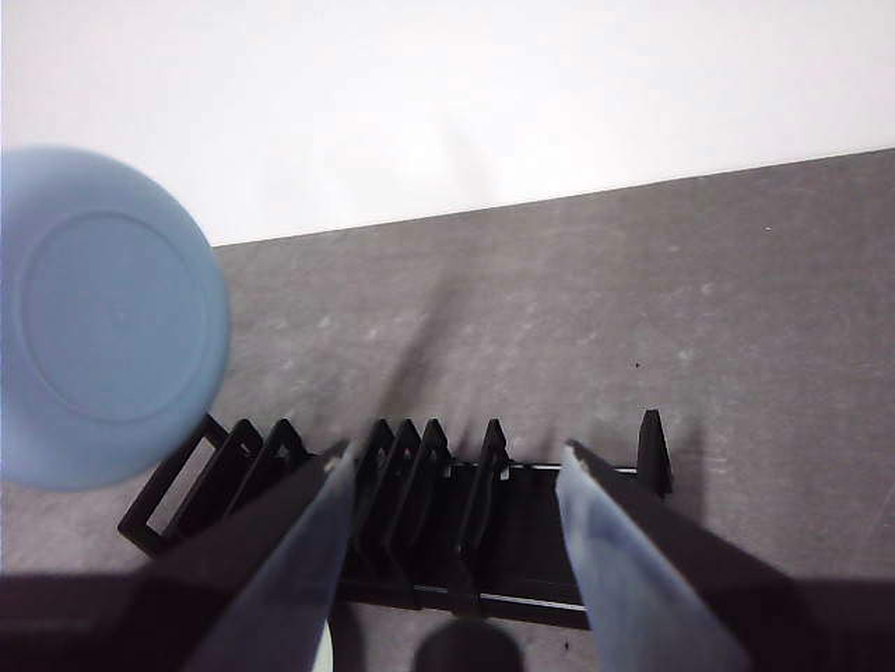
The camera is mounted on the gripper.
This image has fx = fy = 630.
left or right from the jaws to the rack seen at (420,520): Left.
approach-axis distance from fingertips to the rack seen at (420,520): 263 mm.
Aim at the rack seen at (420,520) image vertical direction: Down.
